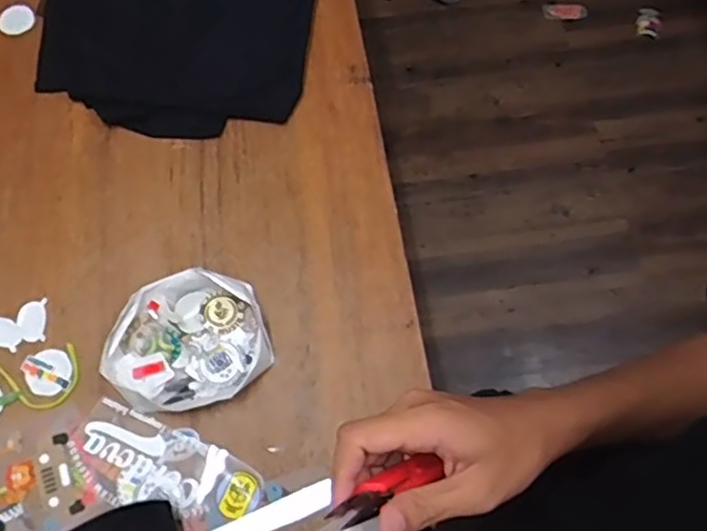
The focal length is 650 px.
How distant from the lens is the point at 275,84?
92.9cm

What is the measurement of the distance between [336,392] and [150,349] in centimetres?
24.1

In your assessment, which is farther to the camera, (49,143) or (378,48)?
(378,48)

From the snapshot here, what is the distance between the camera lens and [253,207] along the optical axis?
90.3 centimetres

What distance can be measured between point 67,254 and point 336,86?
0.451 meters

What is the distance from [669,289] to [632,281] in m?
0.093

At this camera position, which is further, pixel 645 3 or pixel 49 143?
pixel 645 3

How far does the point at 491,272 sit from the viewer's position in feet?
5.656

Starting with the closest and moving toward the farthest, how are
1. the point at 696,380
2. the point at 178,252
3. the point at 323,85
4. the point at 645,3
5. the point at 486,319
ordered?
the point at 696,380
the point at 178,252
the point at 323,85
the point at 486,319
the point at 645,3

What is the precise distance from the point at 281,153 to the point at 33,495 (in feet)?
1.781

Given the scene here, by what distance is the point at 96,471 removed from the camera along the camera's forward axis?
78.0cm

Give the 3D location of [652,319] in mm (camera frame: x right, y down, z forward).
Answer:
(772, 139, 1678)

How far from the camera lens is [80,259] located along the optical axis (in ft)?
2.858

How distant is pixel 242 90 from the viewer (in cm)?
92.6

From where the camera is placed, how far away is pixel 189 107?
0.935 m

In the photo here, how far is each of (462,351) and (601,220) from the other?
1.786 feet

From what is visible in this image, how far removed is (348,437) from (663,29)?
210.0 centimetres

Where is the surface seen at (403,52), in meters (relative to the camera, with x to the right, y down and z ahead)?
(0.146, -0.627, 1.896)

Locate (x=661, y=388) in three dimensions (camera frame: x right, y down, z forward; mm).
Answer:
(199, 79, 419)

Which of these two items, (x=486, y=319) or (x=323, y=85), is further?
(x=486, y=319)

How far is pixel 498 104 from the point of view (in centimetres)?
185.0

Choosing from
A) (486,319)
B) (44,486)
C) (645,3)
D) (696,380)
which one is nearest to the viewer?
(696,380)

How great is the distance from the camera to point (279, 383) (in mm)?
810
